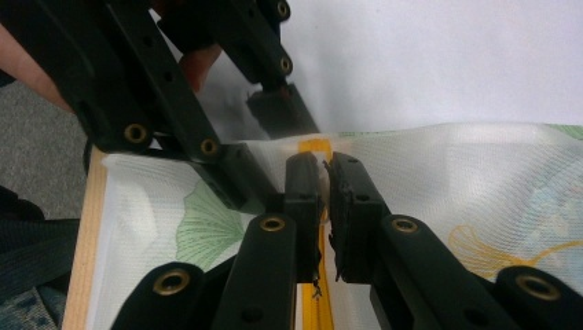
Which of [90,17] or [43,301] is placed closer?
[90,17]

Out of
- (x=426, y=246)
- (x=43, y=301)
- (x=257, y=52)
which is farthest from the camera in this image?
(x=43, y=301)

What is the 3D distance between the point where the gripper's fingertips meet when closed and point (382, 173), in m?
0.05

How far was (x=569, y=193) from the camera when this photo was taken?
5.80 inches

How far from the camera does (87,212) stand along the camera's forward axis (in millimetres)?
139

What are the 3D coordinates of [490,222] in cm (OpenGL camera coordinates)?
(9.5, -2.7, -14.2)

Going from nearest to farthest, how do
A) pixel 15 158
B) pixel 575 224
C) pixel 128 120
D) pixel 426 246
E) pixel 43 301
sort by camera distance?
pixel 426 246 < pixel 128 120 < pixel 575 224 < pixel 43 301 < pixel 15 158

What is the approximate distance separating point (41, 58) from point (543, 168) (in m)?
0.21

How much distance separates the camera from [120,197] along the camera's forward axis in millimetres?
138

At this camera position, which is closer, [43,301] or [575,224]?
[575,224]

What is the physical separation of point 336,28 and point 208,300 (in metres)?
0.18

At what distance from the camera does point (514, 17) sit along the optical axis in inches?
8.02

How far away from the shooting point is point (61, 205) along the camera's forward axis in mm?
801

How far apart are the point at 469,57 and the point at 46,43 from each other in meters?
0.21

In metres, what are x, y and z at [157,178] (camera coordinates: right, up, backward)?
(-0.064, -0.006, -0.143)

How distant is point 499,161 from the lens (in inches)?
6.13

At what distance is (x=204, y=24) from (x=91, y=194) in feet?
0.31

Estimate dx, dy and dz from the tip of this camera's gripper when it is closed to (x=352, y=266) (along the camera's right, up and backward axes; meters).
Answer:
(0.007, -0.019, 0.037)

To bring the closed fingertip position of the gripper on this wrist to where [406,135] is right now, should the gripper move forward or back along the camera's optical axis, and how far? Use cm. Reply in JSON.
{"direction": "forward", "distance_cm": 4.3}

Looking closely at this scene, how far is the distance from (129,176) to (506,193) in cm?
18.5

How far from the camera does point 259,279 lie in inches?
2.06

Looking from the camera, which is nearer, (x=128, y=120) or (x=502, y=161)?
(x=128, y=120)

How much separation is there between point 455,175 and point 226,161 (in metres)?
0.12

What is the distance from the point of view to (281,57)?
0.405ft

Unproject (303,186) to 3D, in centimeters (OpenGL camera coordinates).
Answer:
(0.3, -0.6, -7.7)

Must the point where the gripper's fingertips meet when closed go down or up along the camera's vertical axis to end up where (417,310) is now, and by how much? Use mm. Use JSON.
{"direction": "down", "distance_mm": 18}

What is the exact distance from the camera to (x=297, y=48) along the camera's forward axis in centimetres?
18.2
